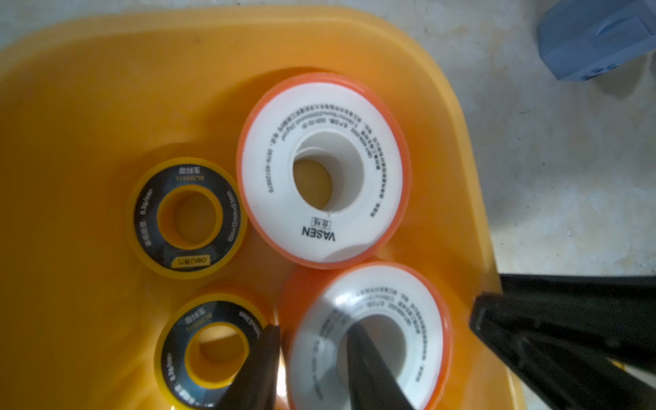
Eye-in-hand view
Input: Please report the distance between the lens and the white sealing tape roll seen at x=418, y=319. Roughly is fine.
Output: 4in
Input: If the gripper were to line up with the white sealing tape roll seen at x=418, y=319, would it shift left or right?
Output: Right
